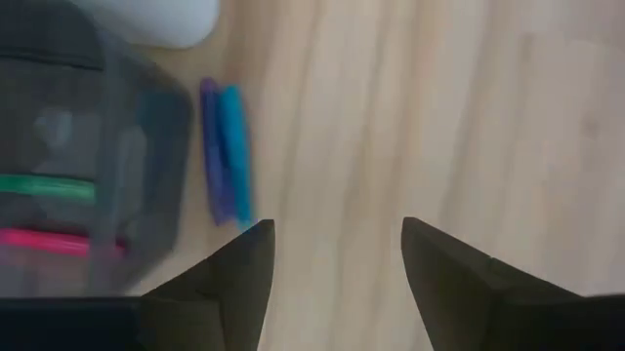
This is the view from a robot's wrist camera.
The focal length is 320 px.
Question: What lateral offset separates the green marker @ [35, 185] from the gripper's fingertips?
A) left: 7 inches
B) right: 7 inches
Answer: A

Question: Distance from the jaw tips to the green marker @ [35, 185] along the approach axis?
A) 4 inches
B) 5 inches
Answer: A

